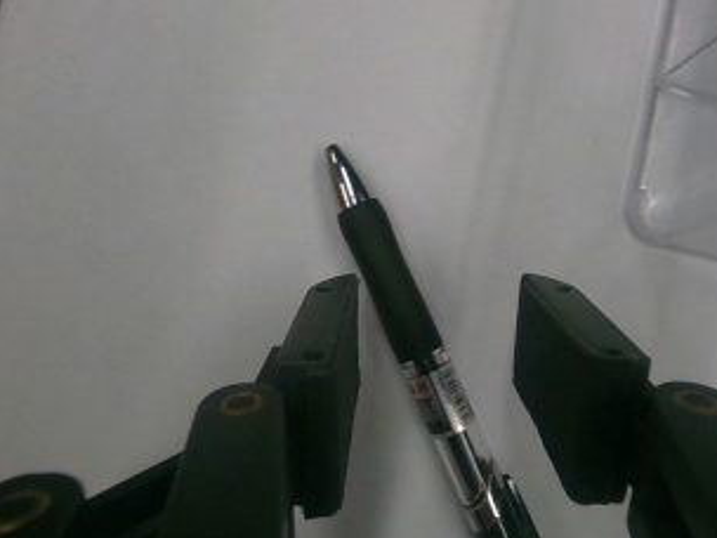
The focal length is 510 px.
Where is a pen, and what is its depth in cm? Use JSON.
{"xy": [487, 489], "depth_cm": 12.0}
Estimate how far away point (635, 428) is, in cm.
7.3
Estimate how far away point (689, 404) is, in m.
0.067
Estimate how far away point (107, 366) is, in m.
0.121
